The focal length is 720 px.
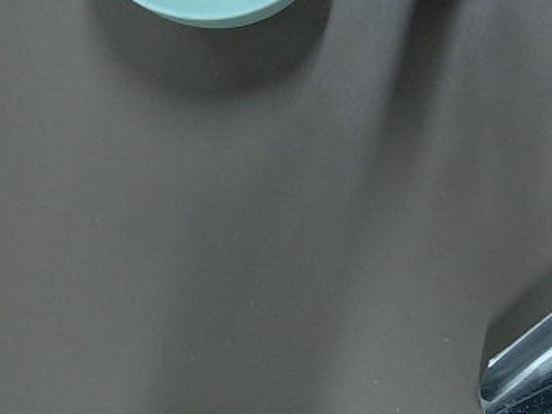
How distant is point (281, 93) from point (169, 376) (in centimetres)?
16.4

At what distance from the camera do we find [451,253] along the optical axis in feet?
1.232

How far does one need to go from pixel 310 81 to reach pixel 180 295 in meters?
0.136

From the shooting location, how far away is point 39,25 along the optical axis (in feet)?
1.368

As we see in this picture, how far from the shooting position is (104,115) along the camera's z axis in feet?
1.335

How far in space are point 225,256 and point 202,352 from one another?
5.3cm

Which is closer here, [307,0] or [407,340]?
[407,340]

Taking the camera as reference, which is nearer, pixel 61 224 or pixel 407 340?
pixel 407 340

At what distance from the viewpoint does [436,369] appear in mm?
370

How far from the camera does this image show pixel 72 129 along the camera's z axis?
40.8 cm

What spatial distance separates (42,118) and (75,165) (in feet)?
0.105

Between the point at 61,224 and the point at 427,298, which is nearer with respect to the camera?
the point at 427,298

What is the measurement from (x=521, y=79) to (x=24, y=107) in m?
0.273

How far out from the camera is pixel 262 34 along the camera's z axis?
401 millimetres

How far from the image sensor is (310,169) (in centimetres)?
39.0

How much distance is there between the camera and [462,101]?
384 millimetres

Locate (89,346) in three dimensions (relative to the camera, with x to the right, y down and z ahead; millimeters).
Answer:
(-100, 76, 393)

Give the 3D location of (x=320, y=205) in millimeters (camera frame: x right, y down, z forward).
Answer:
(24, -1, 387)

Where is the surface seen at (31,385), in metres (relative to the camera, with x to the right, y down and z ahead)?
(-0.131, 0.096, 0.395)

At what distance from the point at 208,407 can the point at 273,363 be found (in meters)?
0.042

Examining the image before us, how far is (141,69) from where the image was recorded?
1.336ft
